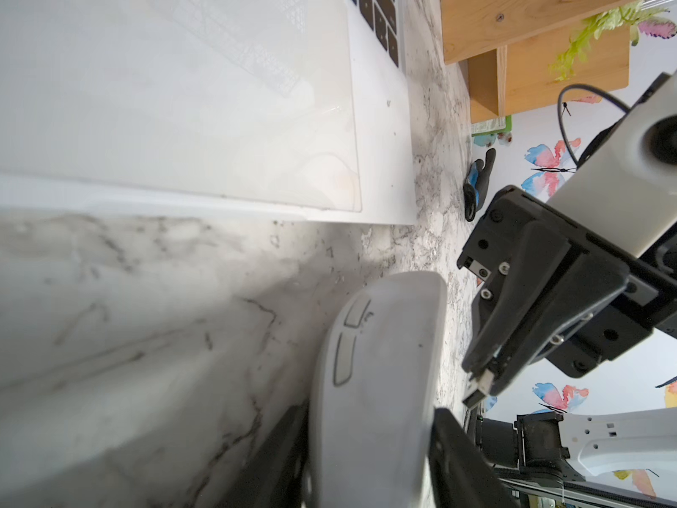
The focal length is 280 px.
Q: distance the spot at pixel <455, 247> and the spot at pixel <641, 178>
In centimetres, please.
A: 30.5 centimetres
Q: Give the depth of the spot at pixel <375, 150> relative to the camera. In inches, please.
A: 5.6 inches
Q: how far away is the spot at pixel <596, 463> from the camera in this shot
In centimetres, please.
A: 32.8 centimetres
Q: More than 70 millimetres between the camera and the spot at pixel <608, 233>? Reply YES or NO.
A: YES
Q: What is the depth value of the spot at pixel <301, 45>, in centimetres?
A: 9.6 centimetres
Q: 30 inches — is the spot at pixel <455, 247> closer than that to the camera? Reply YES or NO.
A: YES
